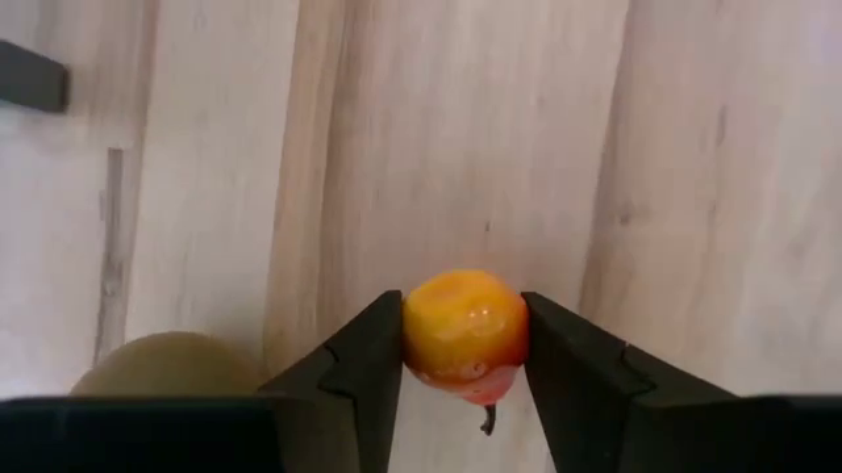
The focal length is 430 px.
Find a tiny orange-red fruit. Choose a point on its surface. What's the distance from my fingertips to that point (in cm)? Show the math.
Where the fingertips would meet: at (464, 314), depth ≈ 11.0 cm
Tiny orange-red fruit: at (466, 314), depth ≈ 8.6 cm
Ahead = object depth - fingertip depth = 8.6 - 11.0 = -2.4 cm
Right of the fingertips ≈ -0.2 cm
Down from the fingertips ≈ -0.4 cm
Distance = sqrt(ahead^2 + right^2 + down^2) = sqrt((-2.4)^2 + (-0.2)^2 + (-0.4)^2) = 2.4 cm
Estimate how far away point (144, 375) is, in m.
0.101
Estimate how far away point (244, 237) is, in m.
0.125
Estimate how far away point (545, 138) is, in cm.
12.0
